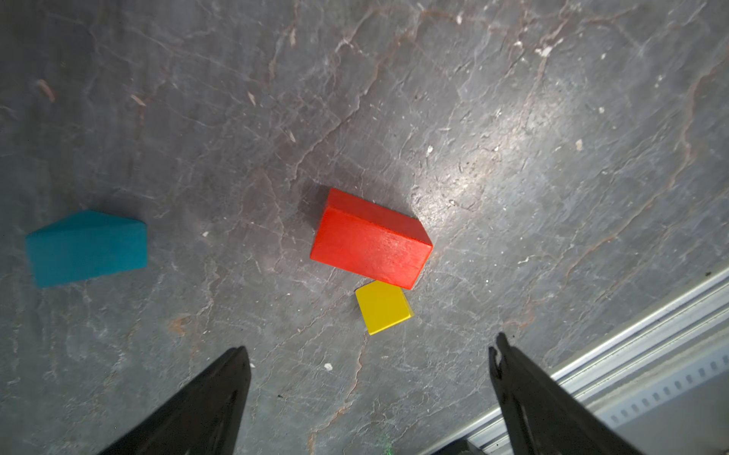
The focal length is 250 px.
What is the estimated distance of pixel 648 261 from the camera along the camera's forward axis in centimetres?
18.5

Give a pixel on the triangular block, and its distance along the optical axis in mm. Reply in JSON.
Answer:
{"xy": [86, 245], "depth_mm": 131}

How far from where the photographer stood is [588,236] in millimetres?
173

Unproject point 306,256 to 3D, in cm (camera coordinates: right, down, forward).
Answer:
(-3.9, 2.1, 16.3)

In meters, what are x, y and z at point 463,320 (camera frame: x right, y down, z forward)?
(0.073, 0.071, 0.194)

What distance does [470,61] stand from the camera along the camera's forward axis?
12.6cm

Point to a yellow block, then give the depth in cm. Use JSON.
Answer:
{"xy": [384, 306], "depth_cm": 17.0}

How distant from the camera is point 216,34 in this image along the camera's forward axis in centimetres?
11.5

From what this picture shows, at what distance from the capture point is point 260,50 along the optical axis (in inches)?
4.65

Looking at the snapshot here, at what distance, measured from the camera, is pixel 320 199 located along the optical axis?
149mm

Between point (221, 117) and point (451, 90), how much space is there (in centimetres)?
11.7

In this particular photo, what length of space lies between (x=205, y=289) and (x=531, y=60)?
227 millimetres

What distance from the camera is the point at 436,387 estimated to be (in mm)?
224

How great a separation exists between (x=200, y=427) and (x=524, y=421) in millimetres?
98

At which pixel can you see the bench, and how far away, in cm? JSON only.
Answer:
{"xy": [513, 137], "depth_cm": 14.3}

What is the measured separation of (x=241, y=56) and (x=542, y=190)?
17.9cm

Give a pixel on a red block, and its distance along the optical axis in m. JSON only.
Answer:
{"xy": [370, 240], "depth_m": 0.132}

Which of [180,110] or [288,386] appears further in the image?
[288,386]

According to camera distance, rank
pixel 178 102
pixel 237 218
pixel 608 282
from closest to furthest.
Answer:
pixel 178 102, pixel 237 218, pixel 608 282

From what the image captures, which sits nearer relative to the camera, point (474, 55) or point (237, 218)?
point (474, 55)

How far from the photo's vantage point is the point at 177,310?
172mm
